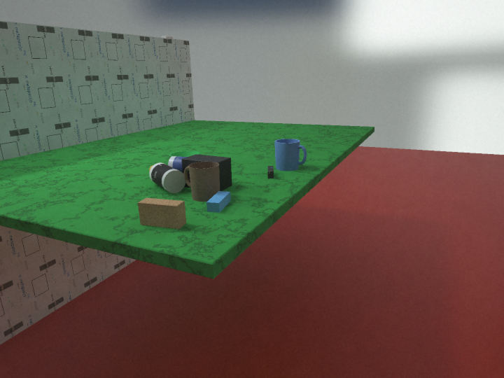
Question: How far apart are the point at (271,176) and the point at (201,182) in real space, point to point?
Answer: 263 mm

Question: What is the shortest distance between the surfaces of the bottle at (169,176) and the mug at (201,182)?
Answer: 9 mm

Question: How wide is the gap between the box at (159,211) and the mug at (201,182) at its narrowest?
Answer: 131 mm

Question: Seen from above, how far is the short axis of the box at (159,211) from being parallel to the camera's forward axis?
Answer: 17 deg

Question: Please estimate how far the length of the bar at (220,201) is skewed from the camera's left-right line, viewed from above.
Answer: 76 deg

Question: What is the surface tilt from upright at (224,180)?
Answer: 0 deg

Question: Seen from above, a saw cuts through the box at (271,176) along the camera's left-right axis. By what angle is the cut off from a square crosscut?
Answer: 3 deg

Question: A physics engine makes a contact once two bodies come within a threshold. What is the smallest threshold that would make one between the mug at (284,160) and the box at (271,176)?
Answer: 34 mm

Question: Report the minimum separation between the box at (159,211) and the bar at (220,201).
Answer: 75 mm

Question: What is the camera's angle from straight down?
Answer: 73 deg

